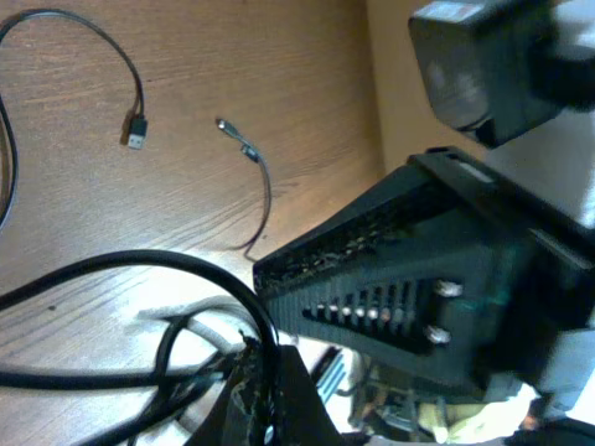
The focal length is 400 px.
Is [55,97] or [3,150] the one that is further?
[55,97]

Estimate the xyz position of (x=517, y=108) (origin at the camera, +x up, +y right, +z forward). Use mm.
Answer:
(33, 64, 119)

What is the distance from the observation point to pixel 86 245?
0.34 m

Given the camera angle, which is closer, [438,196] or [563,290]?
[563,290]

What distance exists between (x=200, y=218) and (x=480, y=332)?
0.36 meters

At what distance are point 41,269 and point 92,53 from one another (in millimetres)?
189

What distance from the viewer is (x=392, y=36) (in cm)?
82.0

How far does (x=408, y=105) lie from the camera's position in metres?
0.85

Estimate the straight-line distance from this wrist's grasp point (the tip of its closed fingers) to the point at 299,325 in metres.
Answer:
0.05

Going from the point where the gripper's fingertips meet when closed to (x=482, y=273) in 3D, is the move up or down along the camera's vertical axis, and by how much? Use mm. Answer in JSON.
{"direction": "up", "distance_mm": 18}

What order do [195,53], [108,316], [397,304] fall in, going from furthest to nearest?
[195,53] → [108,316] → [397,304]

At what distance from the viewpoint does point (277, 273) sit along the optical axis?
146mm

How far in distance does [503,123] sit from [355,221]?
57 millimetres

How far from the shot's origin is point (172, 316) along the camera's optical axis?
0.43 meters

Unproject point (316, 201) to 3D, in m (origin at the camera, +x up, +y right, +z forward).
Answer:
(0.036, 0.031, 0.680)

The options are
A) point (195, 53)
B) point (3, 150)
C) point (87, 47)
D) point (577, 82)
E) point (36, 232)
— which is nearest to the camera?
point (577, 82)

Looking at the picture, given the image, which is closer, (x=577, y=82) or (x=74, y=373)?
(x=577, y=82)

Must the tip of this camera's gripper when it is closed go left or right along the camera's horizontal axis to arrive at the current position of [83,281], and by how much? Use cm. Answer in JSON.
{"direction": "left", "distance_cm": 18.1}

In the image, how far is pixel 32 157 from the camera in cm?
30.3

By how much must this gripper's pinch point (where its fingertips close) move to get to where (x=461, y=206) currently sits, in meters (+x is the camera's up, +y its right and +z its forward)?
(0.039, 0.061, 0.043)

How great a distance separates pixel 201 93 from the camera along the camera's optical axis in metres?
0.45

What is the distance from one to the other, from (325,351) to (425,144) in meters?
0.48

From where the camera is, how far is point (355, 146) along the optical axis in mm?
801

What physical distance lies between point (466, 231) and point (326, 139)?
1.944 feet

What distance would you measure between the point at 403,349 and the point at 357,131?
27.74 inches

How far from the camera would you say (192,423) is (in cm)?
46.7

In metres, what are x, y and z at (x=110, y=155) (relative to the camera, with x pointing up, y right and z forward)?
(0.062, -0.170, 0.359)
